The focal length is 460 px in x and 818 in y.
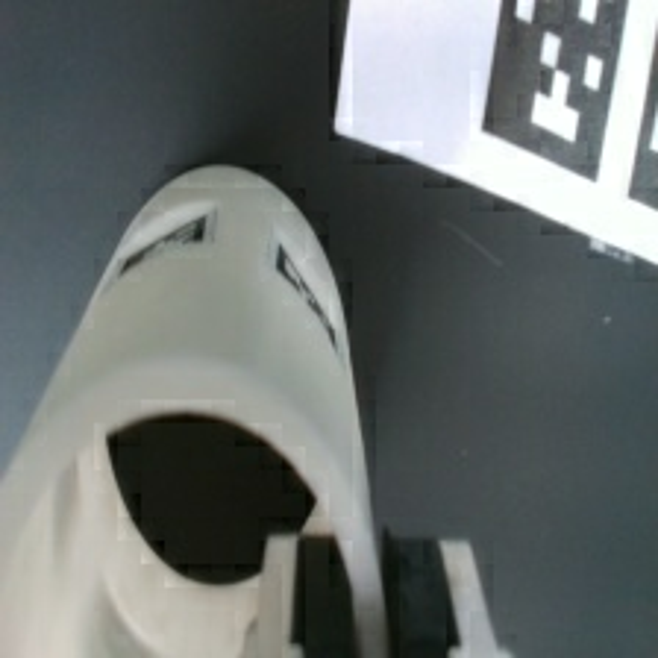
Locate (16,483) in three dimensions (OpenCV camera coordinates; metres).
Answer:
(-0.043, 0.012, 0.063)

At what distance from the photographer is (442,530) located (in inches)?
7.20

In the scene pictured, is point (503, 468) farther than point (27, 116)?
Yes

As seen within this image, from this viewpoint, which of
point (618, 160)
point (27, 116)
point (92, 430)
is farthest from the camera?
point (618, 160)

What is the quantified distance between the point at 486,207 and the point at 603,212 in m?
0.047

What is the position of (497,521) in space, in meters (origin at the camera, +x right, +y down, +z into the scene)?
(0.066, 0.044, 0.186)

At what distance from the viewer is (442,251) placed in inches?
6.76

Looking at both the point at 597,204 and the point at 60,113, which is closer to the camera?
the point at 60,113

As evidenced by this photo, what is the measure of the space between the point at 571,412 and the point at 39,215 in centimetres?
19.8

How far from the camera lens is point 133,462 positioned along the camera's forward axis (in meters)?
0.162

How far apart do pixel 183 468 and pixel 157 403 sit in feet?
0.357

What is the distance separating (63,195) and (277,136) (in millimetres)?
71

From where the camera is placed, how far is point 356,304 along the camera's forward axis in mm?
169

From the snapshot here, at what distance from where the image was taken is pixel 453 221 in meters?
0.171

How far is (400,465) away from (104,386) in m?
0.132

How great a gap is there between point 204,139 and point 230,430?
0.057m

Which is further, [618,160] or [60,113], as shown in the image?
[618,160]

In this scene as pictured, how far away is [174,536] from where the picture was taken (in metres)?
0.167

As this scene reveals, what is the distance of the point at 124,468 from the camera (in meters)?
0.162

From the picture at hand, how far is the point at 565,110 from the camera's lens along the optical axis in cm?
17.0

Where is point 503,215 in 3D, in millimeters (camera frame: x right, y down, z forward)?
(64, -23, 174)

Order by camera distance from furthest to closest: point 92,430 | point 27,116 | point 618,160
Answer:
point 618,160, point 27,116, point 92,430

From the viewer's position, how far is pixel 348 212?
0.544 ft
